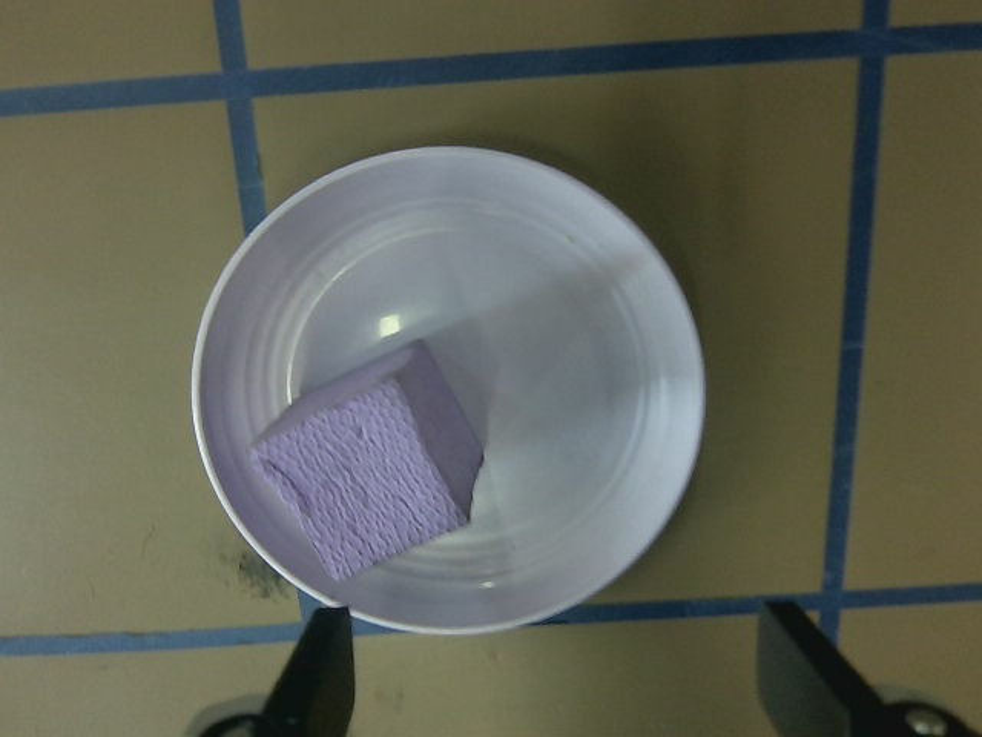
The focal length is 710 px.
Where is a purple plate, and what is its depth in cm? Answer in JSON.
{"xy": [612, 307], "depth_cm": 28.6}
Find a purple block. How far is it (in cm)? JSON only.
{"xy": [369, 475], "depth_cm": 22.5}
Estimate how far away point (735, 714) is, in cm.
34.5
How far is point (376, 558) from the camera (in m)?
0.231
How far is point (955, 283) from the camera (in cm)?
29.0
